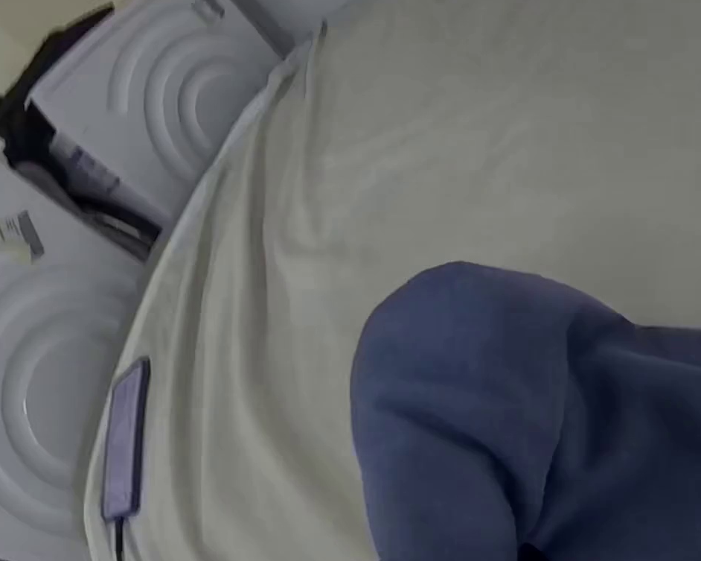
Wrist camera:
Operator: Camera-to-point column 390, row 68 range (centimeters)? Answer in JSON.
Robot: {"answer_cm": 44.1}
Operator: Camera-to-point column 335, row 246 range (centimeters)? Answer in JSON.
Robot: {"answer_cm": 30.9}
Operator: Camera-to-point column 508, row 21 range (centimeters)? Answer in JSON.
Robot: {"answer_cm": 37.2}
Operator: Camera-to-point column 246, row 506 range (centimeters)? Answer in JSON.
Robot: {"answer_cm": 23.7}
Operator: Camera-to-point column 153, row 461 range (centimeters)? Answer in JSON.
Robot: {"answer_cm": 33.6}
Operator: Camera-to-point column 179, row 387 range (centimeters)? Answer in JSON.
Robot: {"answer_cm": 35.3}
Operator: How far is point column 415, row 5 from me, looking through this camera (centimeters)? Answer in JSON.
Robot: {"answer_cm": 55.5}
